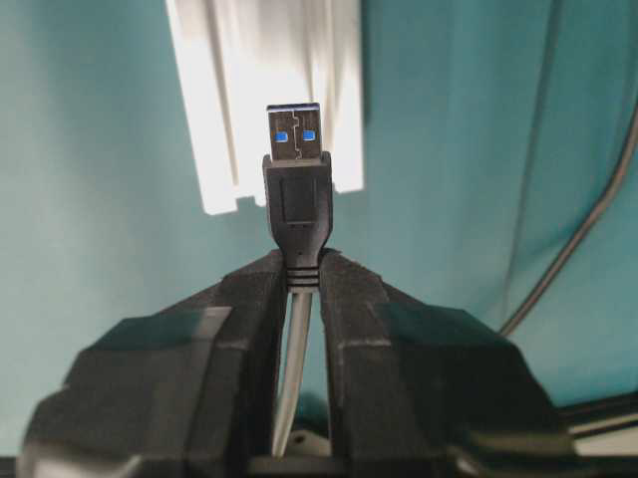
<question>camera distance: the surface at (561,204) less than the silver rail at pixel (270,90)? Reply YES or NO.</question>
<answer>NO.</answer>
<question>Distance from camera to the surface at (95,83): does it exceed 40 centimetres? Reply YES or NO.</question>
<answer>NO.</answer>
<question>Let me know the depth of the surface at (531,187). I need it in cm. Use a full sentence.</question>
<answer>The depth of the surface at (531,187) is 29 centimetres.</answer>
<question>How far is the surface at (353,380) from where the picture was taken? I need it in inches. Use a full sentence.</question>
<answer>In this image, the depth of the surface at (353,380) is roughly 3 inches.</answer>
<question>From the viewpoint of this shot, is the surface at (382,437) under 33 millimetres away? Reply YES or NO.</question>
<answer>NO.</answer>
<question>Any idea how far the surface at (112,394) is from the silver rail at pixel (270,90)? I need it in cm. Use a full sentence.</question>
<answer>From the surface at (112,394) to the silver rail at pixel (270,90) it is 16 centimetres.</answer>
